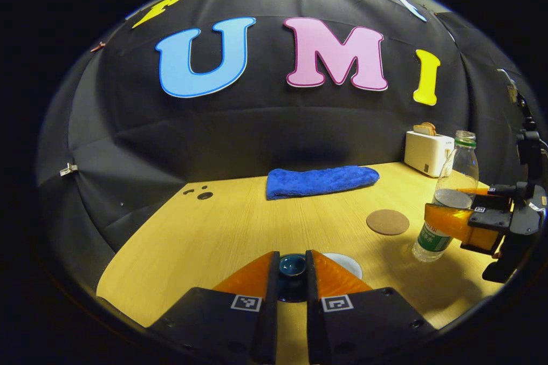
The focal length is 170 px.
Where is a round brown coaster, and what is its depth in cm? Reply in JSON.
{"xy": [386, 222], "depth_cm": 31.2}
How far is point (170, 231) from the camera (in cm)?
31.6
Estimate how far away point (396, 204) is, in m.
0.373
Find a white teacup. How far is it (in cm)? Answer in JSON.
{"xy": [346, 263], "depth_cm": 18.2}
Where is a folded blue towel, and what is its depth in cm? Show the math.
Pixel: (321, 180)
Edge pixels: (266, 184), (378, 179)
Size in the image = √((378 - 266)² + (184 - 179)²) = 112 px
Physical size ≈ 34.8 cm
Depth = focal length × physical size / size in the image = 170 × 34.8 / 112 = 52.8 cm
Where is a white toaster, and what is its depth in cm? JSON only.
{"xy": [427, 151], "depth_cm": 47.2}
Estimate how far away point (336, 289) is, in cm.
7.5
